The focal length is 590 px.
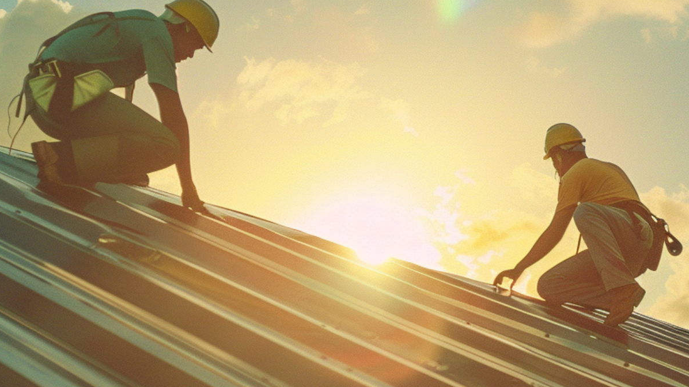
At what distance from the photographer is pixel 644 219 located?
4194 mm

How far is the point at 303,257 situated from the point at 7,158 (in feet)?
8.57

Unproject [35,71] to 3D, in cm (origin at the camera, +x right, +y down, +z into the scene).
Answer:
(-166, -66, 333)

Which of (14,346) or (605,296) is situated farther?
(605,296)

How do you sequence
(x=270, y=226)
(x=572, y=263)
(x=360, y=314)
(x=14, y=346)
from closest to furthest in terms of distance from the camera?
1. (x=14, y=346)
2. (x=360, y=314)
3. (x=572, y=263)
4. (x=270, y=226)

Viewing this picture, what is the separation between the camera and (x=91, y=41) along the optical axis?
3366mm

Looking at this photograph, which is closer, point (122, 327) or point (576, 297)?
point (122, 327)

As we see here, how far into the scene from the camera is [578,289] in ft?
15.0

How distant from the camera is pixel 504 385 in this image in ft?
6.41

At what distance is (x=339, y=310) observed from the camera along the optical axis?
2.49 meters

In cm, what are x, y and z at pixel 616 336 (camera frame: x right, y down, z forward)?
(177, 93, 370)

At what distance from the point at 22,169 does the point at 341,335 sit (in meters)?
3.17

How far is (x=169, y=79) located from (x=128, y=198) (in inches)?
36.2

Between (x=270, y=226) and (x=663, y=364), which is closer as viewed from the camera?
(x=663, y=364)

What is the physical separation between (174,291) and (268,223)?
3701 millimetres

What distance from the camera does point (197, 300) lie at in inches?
81.8

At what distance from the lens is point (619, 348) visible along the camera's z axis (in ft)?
10.8

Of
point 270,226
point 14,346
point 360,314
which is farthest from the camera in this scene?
point 270,226

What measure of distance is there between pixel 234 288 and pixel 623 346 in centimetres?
237

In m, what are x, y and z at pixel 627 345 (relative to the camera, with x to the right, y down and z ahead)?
(1.74, 0.93, 3.49)

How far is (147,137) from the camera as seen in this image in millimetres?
3476

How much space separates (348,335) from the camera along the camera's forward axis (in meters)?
2.14

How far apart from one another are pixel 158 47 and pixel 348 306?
1839 mm
